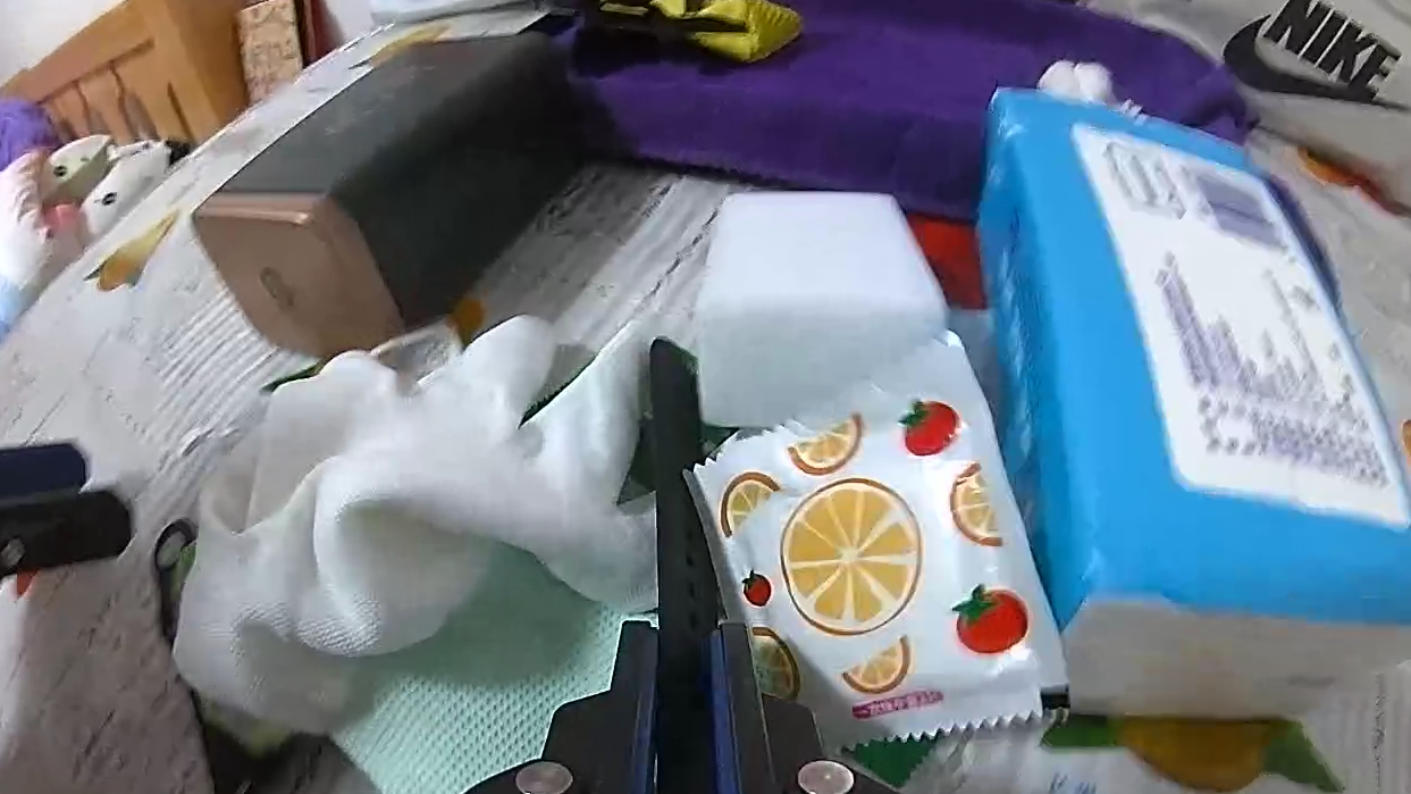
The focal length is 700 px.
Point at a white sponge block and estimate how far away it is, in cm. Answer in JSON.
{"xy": [819, 289], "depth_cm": 13.2}
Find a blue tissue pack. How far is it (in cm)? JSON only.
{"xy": [1197, 437], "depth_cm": 9.2}
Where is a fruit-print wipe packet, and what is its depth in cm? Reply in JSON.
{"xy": [875, 566], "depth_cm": 11.2}
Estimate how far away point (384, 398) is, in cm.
13.0
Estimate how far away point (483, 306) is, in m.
0.217
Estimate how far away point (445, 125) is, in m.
0.183
